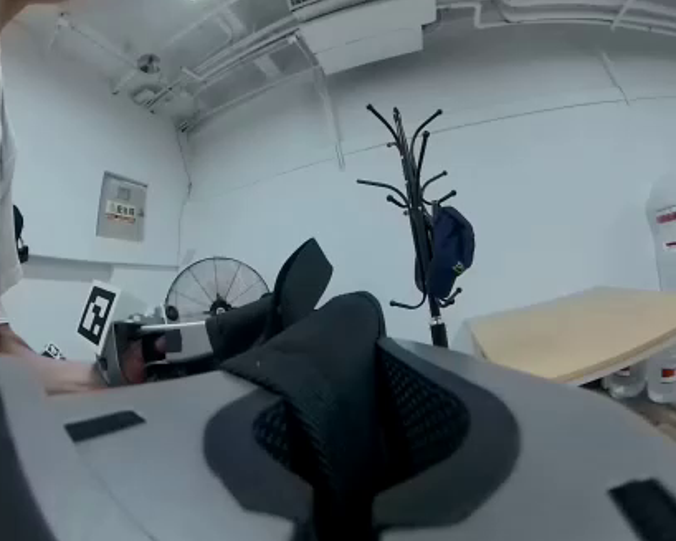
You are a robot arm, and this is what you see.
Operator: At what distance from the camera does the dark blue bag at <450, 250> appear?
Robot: approximately 0.70 m
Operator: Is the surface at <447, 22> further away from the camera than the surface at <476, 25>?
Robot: yes
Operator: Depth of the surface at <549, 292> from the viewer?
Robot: approximately 1.35 m
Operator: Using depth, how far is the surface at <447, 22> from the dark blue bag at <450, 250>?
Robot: approximately 2.45 m
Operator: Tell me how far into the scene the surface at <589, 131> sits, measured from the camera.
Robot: approximately 1.15 m
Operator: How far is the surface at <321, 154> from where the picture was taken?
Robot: approximately 1.96 m
